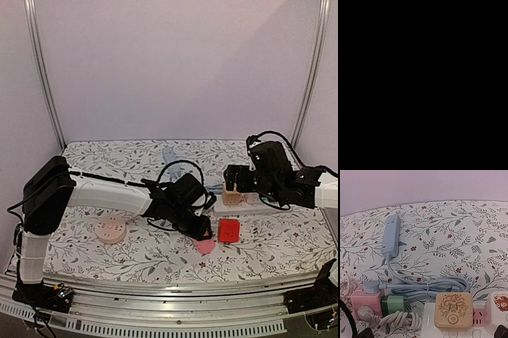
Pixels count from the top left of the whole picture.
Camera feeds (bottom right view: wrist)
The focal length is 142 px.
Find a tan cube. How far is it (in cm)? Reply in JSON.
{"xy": [453, 310], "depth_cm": 19.6}
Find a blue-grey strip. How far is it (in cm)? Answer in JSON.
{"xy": [391, 235], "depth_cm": 39.8}
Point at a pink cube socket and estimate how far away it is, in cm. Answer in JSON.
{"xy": [366, 304], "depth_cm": 24.2}
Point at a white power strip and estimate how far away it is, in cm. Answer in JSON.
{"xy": [473, 333], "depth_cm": 22.2}
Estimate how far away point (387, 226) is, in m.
0.429
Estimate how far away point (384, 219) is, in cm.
50.3
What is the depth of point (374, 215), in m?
0.535
